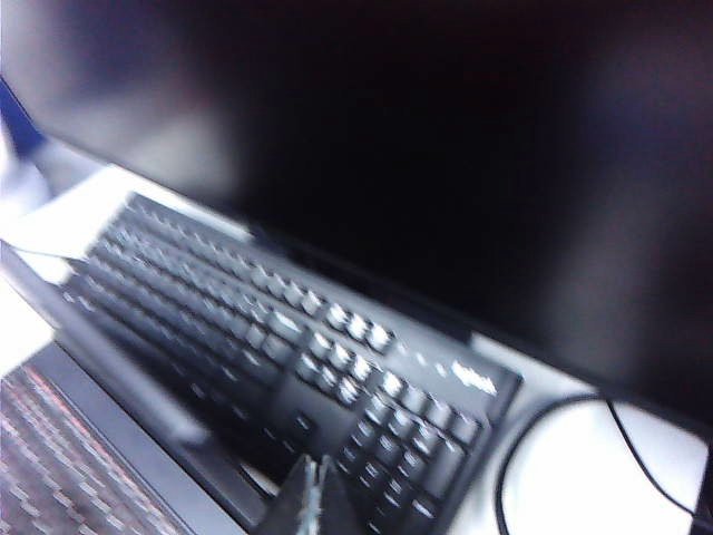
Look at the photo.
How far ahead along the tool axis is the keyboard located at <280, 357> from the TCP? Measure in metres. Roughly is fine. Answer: It's 0.24 meters.
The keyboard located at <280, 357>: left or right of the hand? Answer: Going by the photo, left.
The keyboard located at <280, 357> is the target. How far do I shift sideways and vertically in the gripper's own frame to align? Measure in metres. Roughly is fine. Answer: Move the gripper 0.06 meters to the left and 0.19 meters down.
